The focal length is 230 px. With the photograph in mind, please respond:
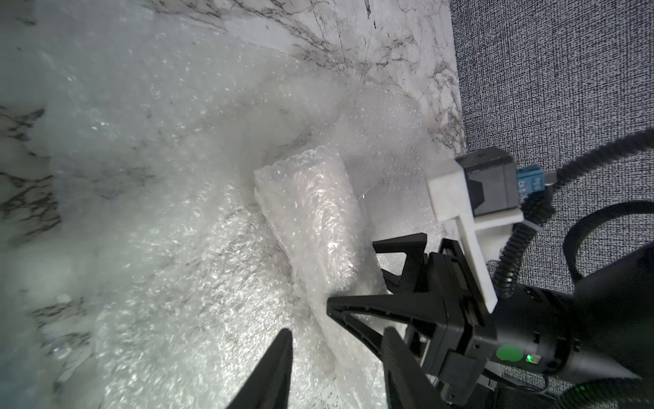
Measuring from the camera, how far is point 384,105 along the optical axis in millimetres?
305

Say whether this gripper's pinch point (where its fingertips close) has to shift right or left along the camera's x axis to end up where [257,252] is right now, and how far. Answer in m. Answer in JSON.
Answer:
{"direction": "left", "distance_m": 0.064}

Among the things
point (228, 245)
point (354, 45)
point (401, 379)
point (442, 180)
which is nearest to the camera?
point (401, 379)

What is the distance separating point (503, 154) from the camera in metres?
0.110

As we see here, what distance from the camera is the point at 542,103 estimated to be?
0.450m

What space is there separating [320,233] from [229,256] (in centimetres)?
7.4

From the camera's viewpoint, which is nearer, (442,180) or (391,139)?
(442,180)

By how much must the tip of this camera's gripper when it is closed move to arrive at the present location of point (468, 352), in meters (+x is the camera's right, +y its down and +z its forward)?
(0.071, 0.021, 0.026)

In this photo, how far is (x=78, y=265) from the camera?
4.89 inches

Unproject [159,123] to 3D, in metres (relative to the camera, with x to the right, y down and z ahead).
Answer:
(-0.113, -0.052, 0.149)

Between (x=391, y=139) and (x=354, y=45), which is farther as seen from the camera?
(x=391, y=139)

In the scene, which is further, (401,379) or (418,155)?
(418,155)

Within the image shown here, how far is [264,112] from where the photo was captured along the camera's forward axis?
19.6 cm

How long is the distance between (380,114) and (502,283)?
0.746ft

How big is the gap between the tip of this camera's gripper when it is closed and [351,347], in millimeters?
101

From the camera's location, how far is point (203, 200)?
0.539ft

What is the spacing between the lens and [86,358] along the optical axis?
0.125 m

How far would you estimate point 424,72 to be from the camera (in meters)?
0.384

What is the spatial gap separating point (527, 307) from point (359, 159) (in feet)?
0.638

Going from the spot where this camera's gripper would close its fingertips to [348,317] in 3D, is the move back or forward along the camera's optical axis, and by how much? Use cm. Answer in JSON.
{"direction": "forward", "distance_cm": 6.2}

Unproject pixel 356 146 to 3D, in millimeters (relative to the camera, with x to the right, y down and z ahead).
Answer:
(26, -68, 270)

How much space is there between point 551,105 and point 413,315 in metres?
0.547

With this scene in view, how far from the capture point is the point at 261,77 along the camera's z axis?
195 mm

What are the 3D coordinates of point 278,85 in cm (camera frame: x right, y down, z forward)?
(-5.0, -10.3, 20.5)

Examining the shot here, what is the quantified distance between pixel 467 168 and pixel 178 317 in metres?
0.195

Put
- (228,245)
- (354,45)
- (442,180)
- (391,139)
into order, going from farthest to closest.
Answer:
1. (391,139)
2. (354,45)
3. (228,245)
4. (442,180)

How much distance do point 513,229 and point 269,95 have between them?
203 mm
